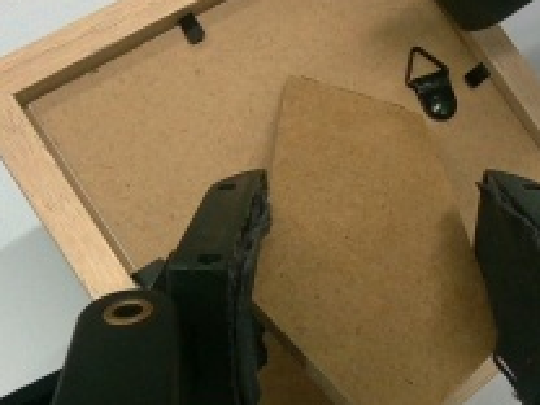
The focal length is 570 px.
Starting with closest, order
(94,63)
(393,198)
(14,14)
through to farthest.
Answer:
1. (393,198)
2. (94,63)
3. (14,14)

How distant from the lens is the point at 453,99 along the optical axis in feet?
0.453

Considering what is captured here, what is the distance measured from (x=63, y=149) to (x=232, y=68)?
0.040m

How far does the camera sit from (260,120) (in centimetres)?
12.7

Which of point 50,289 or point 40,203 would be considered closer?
point 40,203

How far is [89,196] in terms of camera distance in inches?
4.56

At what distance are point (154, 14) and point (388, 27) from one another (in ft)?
0.195

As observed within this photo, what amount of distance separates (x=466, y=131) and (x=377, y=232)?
59 millimetres

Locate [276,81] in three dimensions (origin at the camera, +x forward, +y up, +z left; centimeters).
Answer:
(13.1, 2.8, -0.2)

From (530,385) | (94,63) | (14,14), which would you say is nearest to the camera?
(530,385)

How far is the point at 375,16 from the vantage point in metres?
0.142

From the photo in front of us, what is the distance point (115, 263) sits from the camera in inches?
4.26

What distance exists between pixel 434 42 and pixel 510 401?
9.7 cm

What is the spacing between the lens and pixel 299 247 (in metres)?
0.088

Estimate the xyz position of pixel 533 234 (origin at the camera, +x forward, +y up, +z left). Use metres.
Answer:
(0.073, -0.004, -0.036)

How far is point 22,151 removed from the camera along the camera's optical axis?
11.0 centimetres

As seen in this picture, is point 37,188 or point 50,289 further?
point 50,289

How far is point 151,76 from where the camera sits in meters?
0.125

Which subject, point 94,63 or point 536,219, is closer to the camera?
point 536,219

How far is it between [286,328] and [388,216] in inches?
1.12

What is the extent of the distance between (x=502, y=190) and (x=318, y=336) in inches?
1.41

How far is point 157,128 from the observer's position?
122mm

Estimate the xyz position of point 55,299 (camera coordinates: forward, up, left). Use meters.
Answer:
(0.191, -0.032, 0.069)
